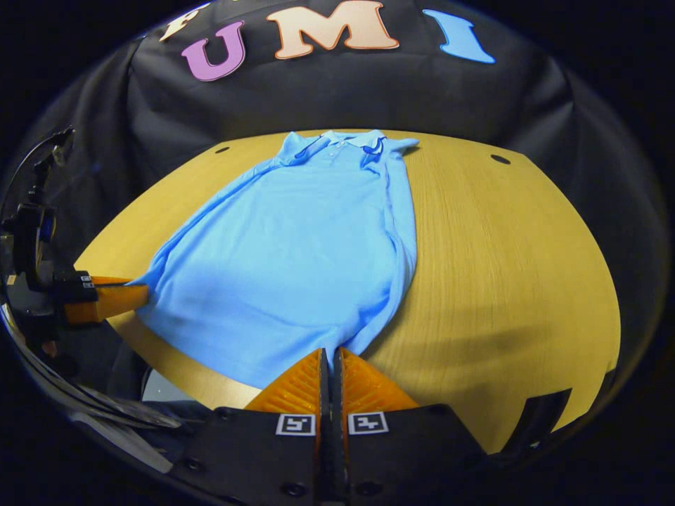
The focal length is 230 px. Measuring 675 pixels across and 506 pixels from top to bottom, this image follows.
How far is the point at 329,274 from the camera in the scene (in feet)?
0.76

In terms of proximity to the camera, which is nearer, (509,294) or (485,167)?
(509,294)

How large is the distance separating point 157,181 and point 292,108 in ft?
2.38

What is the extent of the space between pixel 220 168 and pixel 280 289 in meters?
0.47

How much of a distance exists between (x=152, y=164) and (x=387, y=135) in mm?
948

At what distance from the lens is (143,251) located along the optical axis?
296mm

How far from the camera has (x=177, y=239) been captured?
0.29 meters

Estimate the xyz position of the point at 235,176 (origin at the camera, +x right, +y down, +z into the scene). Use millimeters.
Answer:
(-223, -195, 435)

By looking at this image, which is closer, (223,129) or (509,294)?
(509,294)

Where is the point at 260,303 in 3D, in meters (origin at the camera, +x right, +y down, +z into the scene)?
(-0.078, 0.058, 0.213)

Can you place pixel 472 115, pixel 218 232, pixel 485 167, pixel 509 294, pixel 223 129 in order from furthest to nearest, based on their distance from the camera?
pixel 223 129 > pixel 472 115 > pixel 485 167 > pixel 218 232 > pixel 509 294

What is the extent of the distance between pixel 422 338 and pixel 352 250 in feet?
0.43

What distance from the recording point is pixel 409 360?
0.16 metres

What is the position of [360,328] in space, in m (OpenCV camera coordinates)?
(0.019, 0.071, 0.177)

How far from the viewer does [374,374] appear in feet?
0.35

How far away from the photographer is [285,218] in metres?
0.30

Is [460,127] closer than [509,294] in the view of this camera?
No

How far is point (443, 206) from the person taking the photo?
294 mm

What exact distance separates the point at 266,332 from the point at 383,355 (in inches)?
4.26

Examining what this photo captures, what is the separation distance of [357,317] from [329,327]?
2.7cm

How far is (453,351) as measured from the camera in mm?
159

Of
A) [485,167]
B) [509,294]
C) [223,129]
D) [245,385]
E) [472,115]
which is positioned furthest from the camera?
[223,129]

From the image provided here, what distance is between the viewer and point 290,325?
0.638 feet
